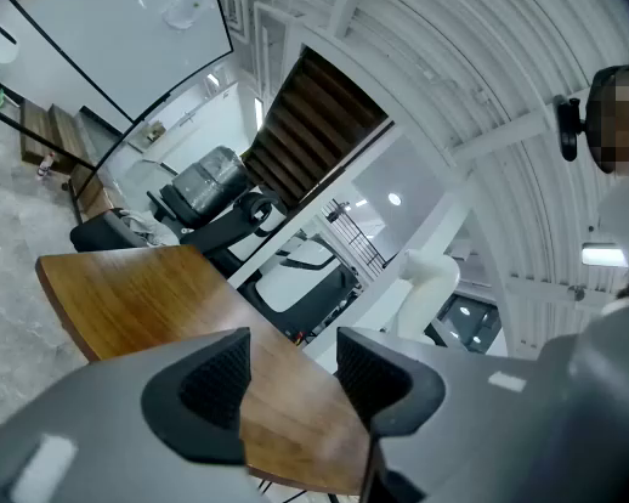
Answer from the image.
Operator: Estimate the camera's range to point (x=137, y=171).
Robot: 194cm
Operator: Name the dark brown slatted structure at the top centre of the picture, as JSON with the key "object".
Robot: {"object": "staircase"}
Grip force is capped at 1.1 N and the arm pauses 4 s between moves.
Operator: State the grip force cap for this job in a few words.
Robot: 1.1 N
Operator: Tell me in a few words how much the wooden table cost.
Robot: Can't tell from the photo.
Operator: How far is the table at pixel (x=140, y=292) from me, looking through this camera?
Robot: 25cm
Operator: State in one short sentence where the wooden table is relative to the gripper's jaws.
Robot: The wooden table is behind the gripper's jaws, visible between them.
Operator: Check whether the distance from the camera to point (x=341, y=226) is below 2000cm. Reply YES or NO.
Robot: YES
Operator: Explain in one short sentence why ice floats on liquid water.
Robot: Ice floats because it is less dense than liquid water.
